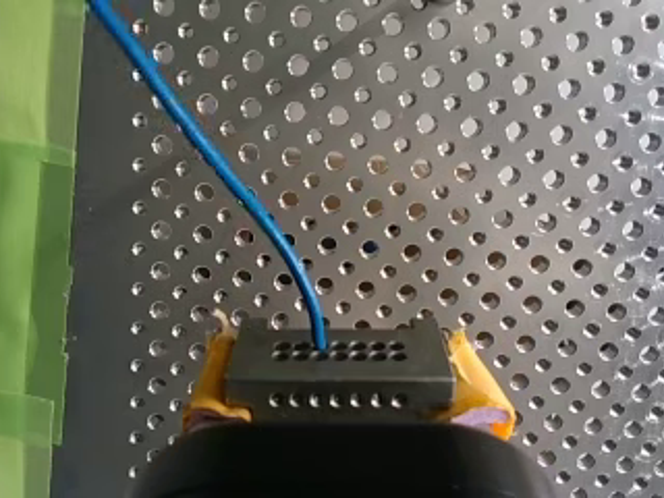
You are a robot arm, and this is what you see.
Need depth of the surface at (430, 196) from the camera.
approx. 11.5 inches
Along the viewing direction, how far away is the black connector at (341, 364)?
approx. 4.5 inches
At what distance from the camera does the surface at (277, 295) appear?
approx. 11.9 inches
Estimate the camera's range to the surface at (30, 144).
approx. 11.4 inches
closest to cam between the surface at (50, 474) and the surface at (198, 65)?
the surface at (198, 65)
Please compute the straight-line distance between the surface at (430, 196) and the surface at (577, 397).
approx. 5.0 inches
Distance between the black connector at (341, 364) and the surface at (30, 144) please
approx. 9.3 inches
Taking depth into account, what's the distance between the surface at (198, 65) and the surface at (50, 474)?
approx. 8.8 inches
